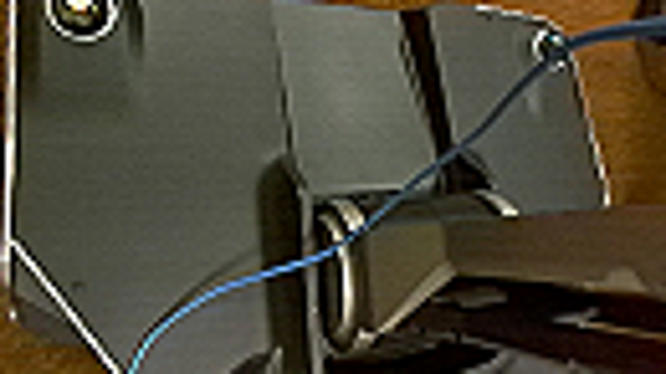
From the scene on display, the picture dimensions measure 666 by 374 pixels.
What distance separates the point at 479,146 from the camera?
530 millimetres

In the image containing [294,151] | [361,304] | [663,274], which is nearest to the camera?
[663,274]

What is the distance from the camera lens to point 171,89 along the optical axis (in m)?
0.417

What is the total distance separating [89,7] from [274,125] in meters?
0.182

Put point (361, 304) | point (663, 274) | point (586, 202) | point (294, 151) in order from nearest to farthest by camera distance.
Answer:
point (663, 274), point (361, 304), point (294, 151), point (586, 202)

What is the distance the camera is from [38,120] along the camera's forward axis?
37.4 cm

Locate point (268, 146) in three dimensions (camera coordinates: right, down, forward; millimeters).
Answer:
(-59, -38, 433)

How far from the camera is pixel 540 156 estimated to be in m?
0.571

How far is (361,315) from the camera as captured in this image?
35.3 centimetres

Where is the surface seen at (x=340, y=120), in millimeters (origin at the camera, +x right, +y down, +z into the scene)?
(9, -72, 502)

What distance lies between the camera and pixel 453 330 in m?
0.312

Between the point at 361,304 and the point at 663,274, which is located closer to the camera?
the point at 663,274

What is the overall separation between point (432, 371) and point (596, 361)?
9.84 inches

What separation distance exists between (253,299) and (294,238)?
6.3 cm

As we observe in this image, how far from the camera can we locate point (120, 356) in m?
0.363

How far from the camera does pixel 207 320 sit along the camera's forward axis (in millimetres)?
385

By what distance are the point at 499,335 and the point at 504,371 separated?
238 mm

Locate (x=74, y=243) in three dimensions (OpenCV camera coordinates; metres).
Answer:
(-0.201, 0.044, 0.369)

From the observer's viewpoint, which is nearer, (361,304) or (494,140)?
(361,304)

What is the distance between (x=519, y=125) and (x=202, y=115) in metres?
0.376

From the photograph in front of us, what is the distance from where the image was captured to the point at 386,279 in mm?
327

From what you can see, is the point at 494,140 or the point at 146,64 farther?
the point at 494,140

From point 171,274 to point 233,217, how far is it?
67 millimetres
